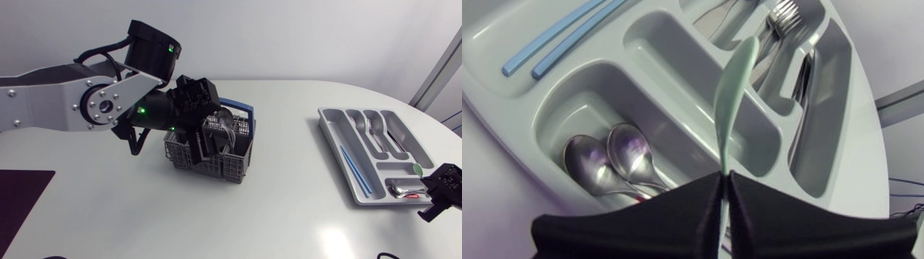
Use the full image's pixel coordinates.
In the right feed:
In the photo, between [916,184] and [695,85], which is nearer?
[695,85]

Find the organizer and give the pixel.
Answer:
(470, 7)

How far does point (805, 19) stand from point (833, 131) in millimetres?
168

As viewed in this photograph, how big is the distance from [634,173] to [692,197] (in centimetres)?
8.9

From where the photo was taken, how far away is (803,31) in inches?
11.74

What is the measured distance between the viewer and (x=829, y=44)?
0.332 metres

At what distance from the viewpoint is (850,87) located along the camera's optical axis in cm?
27.1

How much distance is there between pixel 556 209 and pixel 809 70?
0.316m

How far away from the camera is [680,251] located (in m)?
0.040

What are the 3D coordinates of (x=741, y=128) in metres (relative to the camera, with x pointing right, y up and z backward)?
(0.035, 0.001, -0.193)

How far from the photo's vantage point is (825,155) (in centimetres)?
22.1

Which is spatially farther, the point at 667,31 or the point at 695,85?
the point at 695,85

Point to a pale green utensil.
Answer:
(740, 95)

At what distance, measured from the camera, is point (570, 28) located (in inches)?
6.34

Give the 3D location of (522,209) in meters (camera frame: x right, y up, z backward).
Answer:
(-0.092, -0.044, -0.121)

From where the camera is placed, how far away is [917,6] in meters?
0.456

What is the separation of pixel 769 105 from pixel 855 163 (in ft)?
0.690

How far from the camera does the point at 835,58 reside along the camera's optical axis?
325mm
